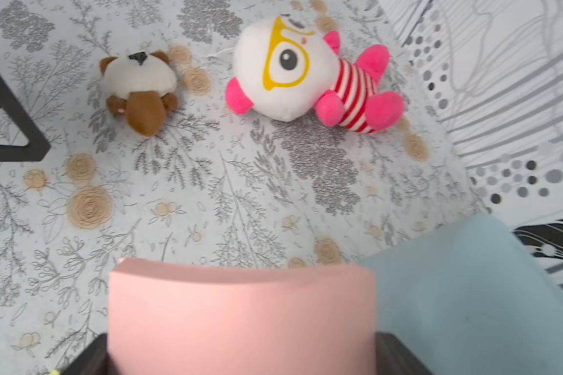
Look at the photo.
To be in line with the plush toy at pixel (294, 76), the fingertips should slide 5 centimetres to the right.
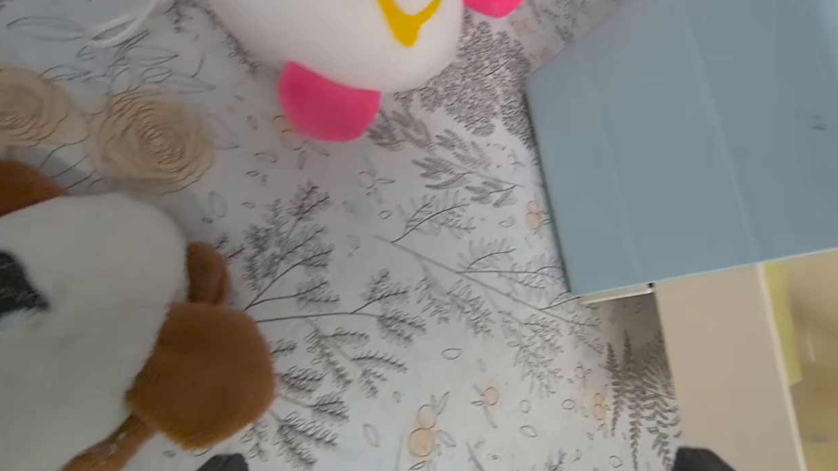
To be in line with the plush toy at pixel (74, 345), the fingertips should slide 10 centimetres to the left.
